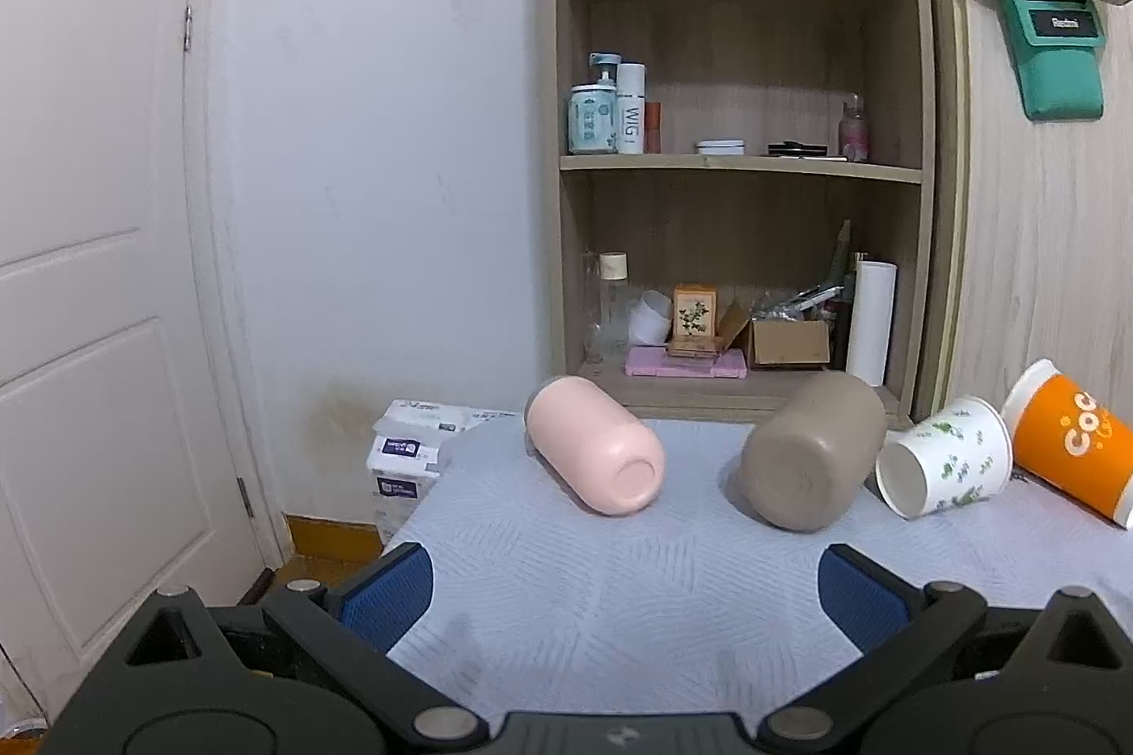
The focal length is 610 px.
Ignore everything else; how wide is the pink cup @ (596, 447)?
A: 61 millimeters
B: 126 millimeters
-> A
Where along the depth axis is the pale blue-grey cloth @ (612, 596), counting from the camera?
A: 298 millimeters
B: 466 millimeters
-> A
Not the pixel distance, the real one: how far is the taupe cup @ (810, 455) from the orange paper cup @ (1085, 443)?
A: 104 millimeters
B: 498 millimeters
C: 48 millimeters
D: 228 millimeters
-> D
